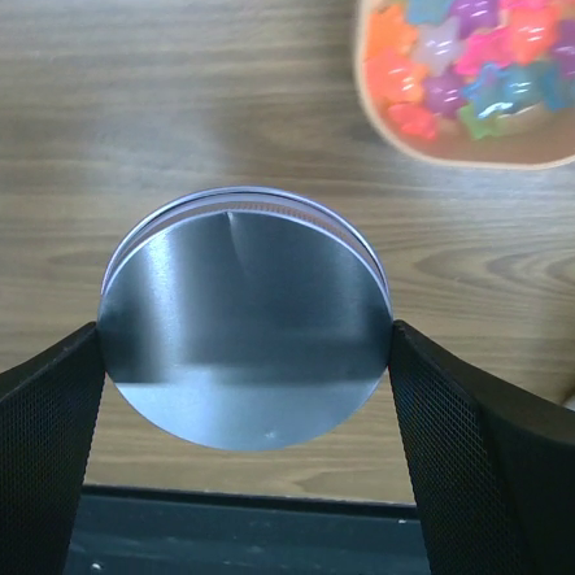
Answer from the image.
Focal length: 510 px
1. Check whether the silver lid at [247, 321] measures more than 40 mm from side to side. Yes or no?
Yes.
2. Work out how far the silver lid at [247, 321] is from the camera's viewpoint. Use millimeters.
135
